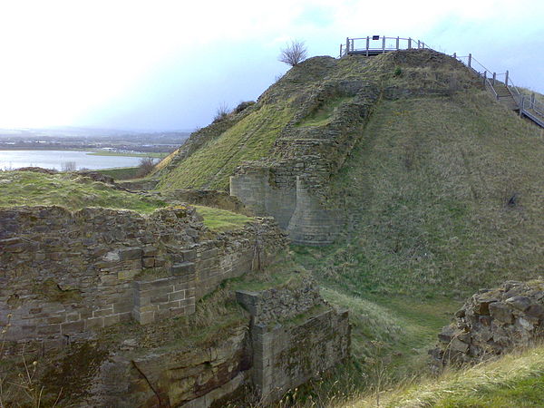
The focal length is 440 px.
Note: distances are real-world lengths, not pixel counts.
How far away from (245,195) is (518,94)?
21.7 meters

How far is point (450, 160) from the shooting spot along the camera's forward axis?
2206 centimetres

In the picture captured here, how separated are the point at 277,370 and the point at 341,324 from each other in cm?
257

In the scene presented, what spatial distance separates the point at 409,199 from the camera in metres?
20.2

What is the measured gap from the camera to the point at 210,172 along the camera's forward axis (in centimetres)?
2383

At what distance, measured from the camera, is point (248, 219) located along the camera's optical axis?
11000 millimetres

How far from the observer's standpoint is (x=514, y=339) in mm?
9039

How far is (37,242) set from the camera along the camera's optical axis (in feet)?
21.6

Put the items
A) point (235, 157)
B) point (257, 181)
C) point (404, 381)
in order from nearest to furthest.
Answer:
point (404, 381) < point (257, 181) < point (235, 157)

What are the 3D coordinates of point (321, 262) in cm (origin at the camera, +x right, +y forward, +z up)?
(202, 1794, -239)

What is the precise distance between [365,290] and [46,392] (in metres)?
12.1

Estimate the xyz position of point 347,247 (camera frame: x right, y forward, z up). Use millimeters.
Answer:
(3186, 18453, -1851)

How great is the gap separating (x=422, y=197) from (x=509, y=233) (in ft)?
12.6

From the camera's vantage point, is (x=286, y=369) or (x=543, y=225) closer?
(x=286, y=369)

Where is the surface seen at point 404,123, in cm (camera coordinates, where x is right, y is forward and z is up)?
(743, 2453, 449)

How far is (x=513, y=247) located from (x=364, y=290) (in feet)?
21.6

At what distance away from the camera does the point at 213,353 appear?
7957mm

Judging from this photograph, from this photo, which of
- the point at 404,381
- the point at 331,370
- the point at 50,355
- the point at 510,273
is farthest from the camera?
the point at 510,273

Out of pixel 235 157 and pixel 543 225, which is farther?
pixel 235 157

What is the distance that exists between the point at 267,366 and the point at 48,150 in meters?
44.1

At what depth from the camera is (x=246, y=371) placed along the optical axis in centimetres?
857

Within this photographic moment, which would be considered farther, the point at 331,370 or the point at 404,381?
the point at 331,370

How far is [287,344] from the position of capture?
30.0 feet
